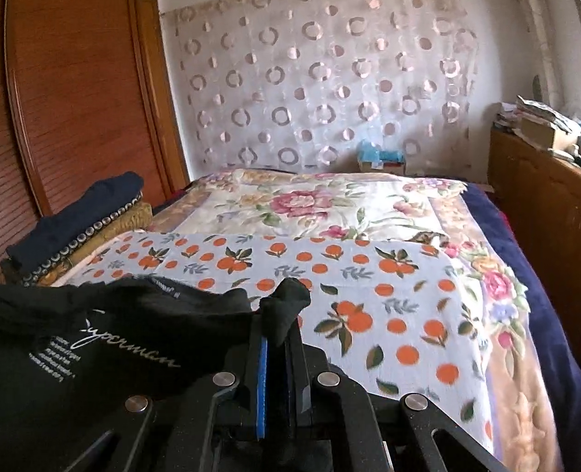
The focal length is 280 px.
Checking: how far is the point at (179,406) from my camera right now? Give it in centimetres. 6.8
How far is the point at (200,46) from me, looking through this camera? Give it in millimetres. 1828
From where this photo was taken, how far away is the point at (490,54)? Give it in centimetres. 134.5
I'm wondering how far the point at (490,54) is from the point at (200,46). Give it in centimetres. 210.4
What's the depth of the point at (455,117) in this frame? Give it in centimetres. 165.1
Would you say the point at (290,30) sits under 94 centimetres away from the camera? No.
